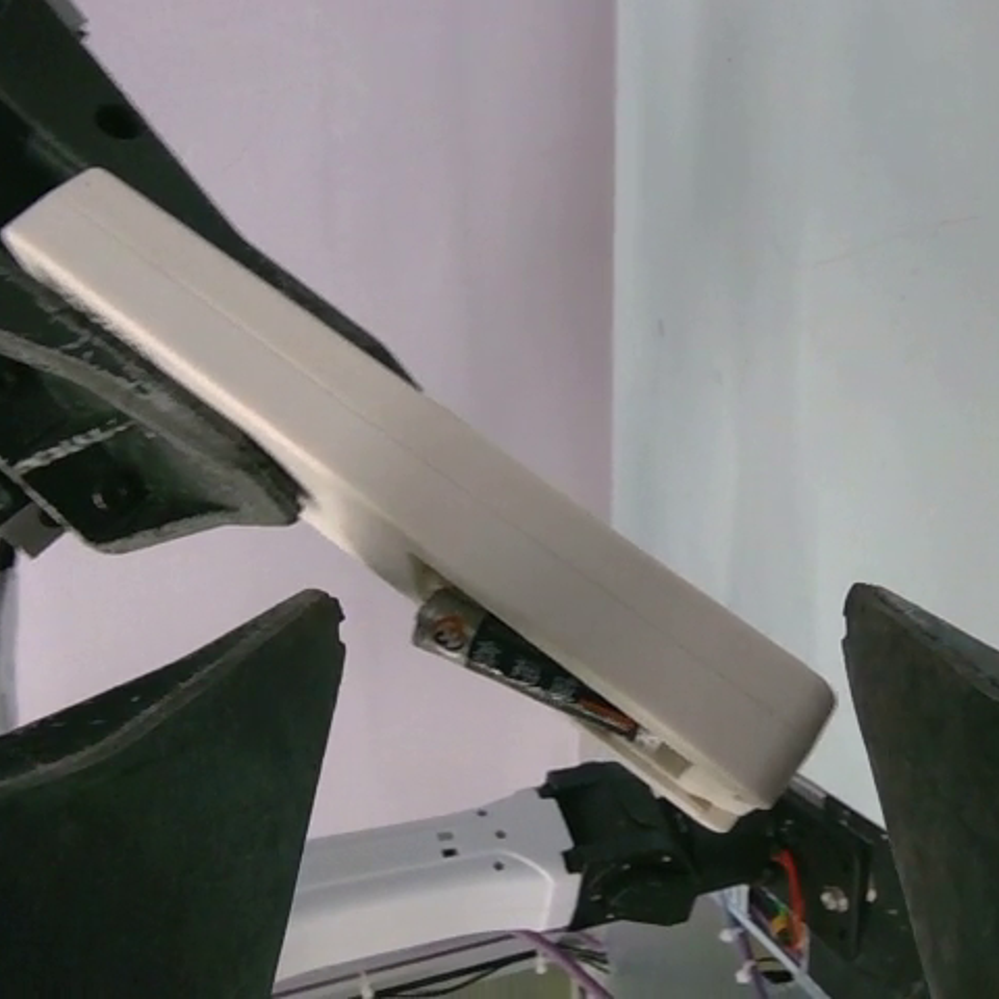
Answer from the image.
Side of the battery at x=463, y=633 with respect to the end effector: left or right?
Left.
